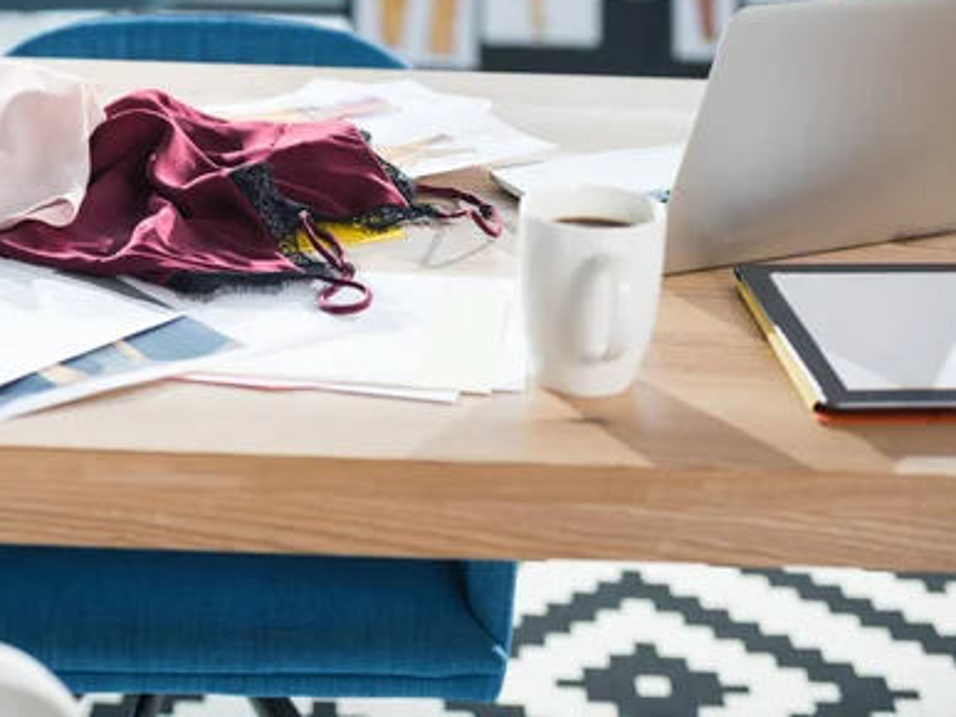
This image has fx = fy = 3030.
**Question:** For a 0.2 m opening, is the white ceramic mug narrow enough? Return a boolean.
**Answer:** True

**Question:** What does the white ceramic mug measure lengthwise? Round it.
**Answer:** 0.1 m.

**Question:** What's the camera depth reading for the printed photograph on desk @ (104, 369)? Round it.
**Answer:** 1.7 m.

